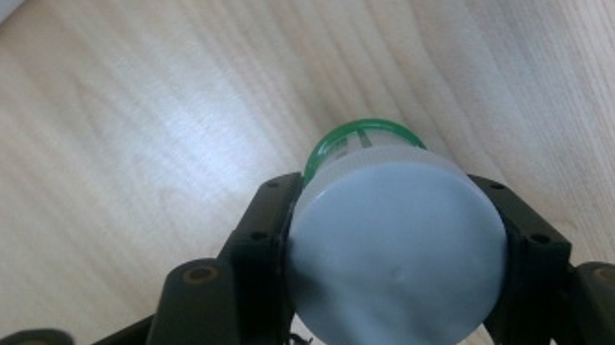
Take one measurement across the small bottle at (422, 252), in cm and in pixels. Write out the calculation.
Real size ≈ 4.1 cm
Edges: (294, 217), (503, 275)
Size in pixels = √((503 − 294)² + (275 − 217)²) = 217 px
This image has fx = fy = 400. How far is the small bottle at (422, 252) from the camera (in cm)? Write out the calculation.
Depth = focal length × real size ÷ size in pixels = 400 × 4.1 ÷ 217 = 7.6 cm
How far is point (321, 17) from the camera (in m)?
0.139
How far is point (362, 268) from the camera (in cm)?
7.6
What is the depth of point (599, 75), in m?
0.153
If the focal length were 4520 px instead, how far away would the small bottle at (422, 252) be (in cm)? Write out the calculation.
Depth = focal length × real size ÷ size in pixels = 4520 × 4.1 ÷ 217 = 85.4 cm
